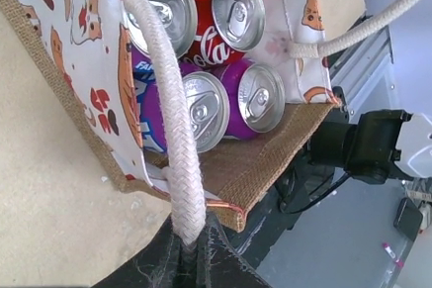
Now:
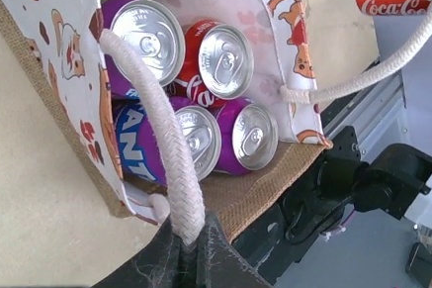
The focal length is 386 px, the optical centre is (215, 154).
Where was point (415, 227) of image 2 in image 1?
[403, 182]
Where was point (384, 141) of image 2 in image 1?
[371, 100]
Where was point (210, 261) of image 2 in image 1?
on the gripper
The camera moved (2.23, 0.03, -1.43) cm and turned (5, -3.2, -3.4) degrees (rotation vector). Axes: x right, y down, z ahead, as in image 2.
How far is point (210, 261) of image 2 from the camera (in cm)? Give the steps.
Same point in image 1: it moves with the camera, so can't triangulate
Estimated depth ≈ 9.3 cm
